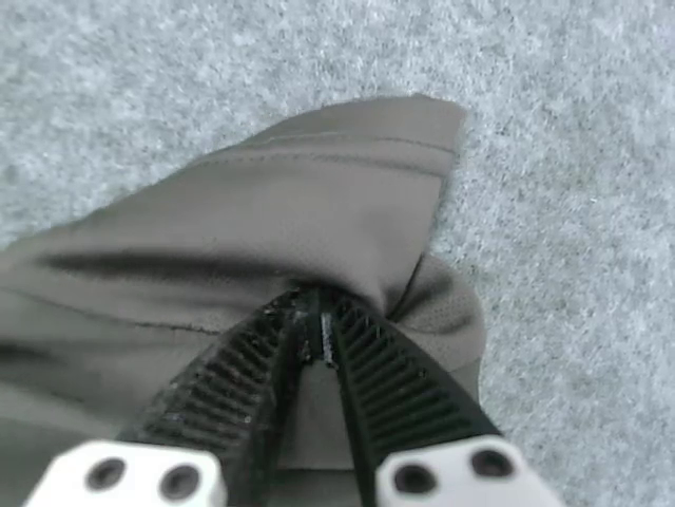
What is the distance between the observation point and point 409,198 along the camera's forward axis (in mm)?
134

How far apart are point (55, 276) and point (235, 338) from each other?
0.05 meters

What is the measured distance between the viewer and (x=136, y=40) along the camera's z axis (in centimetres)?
12.4

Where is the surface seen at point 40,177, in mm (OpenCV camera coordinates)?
(-72, -17, 120)

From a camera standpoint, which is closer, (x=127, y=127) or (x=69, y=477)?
(x=69, y=477)

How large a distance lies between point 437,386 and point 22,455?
0.347 ft

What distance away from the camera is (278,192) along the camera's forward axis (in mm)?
124

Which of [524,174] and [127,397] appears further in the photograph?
[524,174]

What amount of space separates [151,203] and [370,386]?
7.4cm

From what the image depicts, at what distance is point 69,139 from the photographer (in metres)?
0.12

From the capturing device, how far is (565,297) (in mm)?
155

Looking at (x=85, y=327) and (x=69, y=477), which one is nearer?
(x=69, y=477)

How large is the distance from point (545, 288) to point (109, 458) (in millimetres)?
132

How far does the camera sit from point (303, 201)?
0.408ft

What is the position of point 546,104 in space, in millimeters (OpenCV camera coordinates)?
(67, -44, 149)

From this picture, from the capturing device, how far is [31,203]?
0.12 m

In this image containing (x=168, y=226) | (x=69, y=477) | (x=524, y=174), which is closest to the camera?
(x=69, y=477)

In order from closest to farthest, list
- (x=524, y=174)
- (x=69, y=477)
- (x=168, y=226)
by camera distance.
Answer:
(x=69, y=477), (x=168, y=226), (x=524, y=174)

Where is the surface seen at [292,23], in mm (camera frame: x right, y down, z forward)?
(-11, -61, 132)

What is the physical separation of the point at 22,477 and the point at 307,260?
90 mm

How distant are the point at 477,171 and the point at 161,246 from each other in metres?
0.09

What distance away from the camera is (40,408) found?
12.0 cm

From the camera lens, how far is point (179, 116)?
12.7 cm
